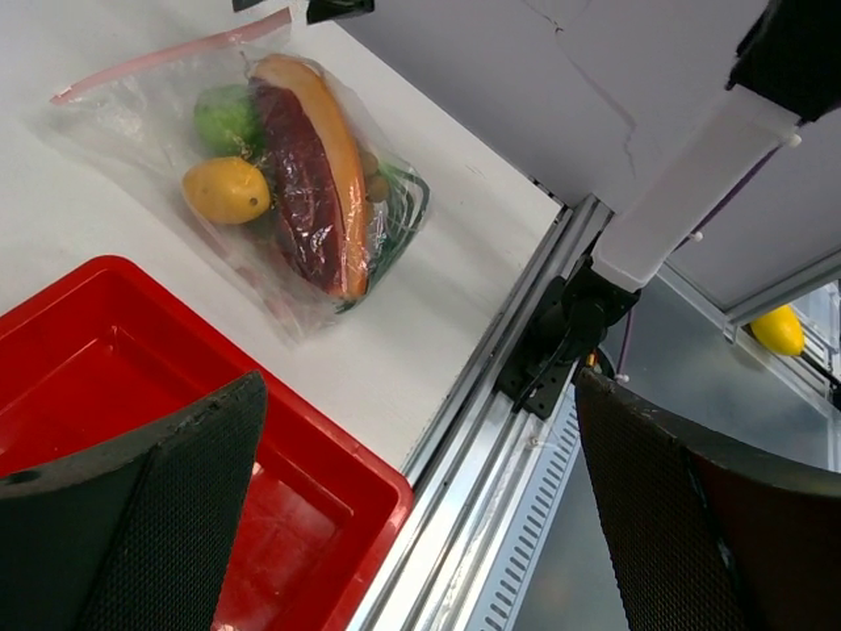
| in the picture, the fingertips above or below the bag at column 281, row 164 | below |
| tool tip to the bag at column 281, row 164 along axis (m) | 0.32 |
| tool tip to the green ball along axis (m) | 0.38 |
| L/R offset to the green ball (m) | 0.18 to the left |
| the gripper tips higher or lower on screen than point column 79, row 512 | higher |
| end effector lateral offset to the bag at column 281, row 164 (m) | 0.13 to the left |
